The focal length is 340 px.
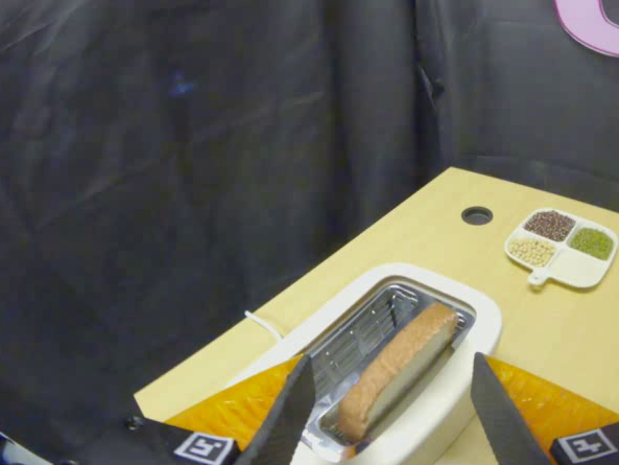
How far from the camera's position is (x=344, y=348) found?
232 millimetres

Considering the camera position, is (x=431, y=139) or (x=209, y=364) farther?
(x=431, y=139)

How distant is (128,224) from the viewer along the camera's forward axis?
0.547 metres

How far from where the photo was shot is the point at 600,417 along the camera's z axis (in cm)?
6.0

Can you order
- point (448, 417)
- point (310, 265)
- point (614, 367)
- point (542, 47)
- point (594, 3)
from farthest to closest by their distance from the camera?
point (310, 265), point (542, 47), point (594, 3), point (614, 367), point (448, 417)

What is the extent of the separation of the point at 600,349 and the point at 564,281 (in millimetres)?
120

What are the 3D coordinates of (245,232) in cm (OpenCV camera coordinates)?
(-12.7, 0.0, 66.9)

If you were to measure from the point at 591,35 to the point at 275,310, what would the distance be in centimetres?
78.8

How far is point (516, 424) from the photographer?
73 mm

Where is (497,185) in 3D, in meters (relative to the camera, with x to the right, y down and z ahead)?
(0.351, -0.105, 0.572)

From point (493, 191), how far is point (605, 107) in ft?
1.036

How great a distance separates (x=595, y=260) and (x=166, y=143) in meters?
0.687

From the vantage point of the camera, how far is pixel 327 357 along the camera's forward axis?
22.4 cm

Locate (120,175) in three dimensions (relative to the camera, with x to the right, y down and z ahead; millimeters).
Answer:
(-326, -105, 507)

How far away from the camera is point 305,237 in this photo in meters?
0.738

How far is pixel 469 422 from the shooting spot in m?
0.260

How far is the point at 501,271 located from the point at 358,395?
36.5 centimetres

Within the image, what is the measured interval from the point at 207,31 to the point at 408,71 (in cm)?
44.3

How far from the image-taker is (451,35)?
592 mm

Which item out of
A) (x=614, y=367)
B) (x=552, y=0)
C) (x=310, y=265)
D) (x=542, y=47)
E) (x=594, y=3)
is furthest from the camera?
(x=310, y=265)

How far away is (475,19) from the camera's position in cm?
53.4

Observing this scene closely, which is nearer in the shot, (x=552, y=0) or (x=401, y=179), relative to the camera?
(x=552, y=0)

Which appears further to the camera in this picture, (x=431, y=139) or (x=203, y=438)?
(x=431, y=139)
